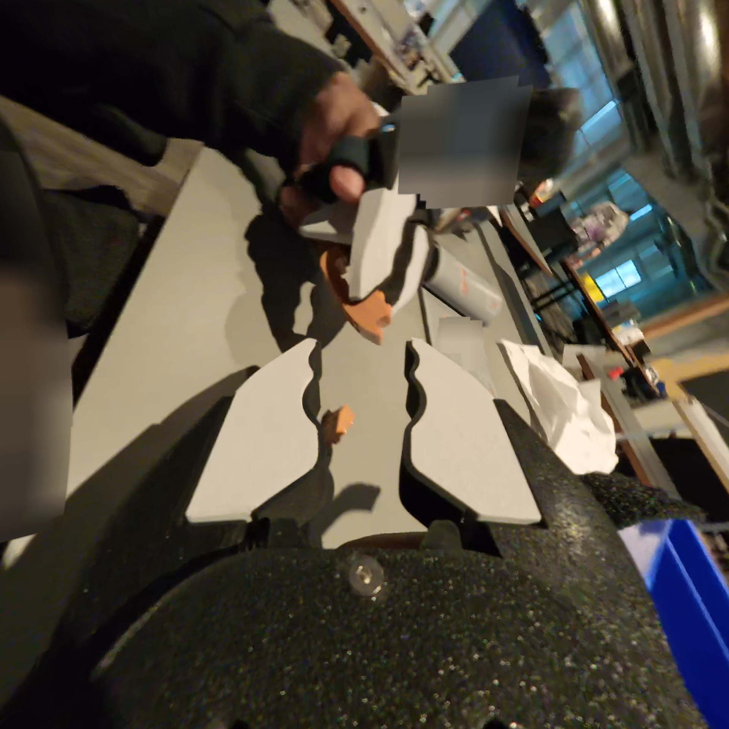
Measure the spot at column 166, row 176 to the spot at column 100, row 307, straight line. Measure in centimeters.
122.6

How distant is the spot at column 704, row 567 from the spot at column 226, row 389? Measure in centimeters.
46.8

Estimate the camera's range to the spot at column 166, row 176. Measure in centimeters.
112.5

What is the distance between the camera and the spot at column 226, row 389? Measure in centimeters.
15.6

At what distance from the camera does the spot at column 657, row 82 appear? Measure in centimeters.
436.0

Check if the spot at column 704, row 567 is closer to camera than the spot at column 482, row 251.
Yes.

